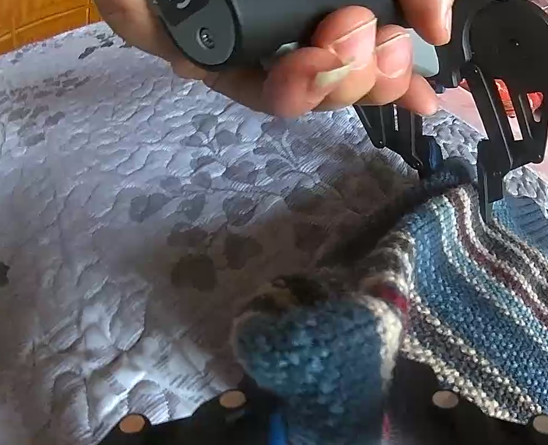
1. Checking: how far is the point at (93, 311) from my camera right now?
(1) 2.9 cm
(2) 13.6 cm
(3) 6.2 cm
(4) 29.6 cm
2
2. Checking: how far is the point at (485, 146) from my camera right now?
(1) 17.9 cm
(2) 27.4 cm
1
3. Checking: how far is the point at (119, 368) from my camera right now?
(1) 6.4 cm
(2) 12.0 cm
2
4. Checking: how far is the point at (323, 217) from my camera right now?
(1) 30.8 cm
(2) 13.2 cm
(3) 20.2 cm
3
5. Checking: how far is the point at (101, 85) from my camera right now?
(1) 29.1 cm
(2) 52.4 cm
1
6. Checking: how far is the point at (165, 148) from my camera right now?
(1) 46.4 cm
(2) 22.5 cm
2
